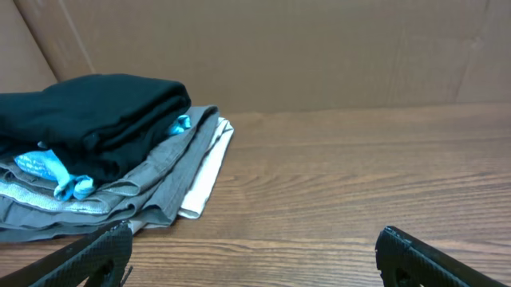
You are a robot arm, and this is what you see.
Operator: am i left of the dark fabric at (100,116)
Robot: no
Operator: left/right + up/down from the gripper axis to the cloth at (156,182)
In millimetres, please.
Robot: 123 to the left and 112 down
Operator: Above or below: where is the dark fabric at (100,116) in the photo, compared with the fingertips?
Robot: above
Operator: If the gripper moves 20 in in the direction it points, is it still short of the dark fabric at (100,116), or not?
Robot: no
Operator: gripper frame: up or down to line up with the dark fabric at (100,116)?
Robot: down
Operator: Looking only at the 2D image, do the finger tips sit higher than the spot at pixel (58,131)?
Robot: no
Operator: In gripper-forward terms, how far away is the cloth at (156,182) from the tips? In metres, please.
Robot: 0.20
